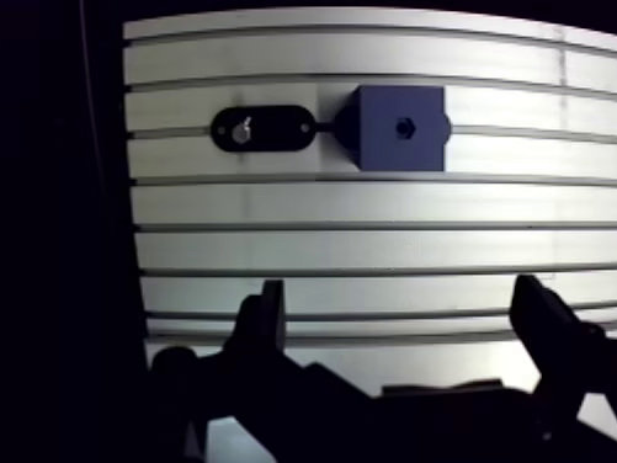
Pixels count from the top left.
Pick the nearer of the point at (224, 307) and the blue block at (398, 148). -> the blue block at (398, 148)
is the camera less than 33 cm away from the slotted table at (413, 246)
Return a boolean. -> false
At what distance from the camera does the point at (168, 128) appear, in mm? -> about 465 mm
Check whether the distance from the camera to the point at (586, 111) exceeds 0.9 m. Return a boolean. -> false
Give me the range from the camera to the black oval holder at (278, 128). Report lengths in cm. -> about 45.0 cm
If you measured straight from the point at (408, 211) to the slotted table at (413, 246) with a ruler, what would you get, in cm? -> about 3.8 cm
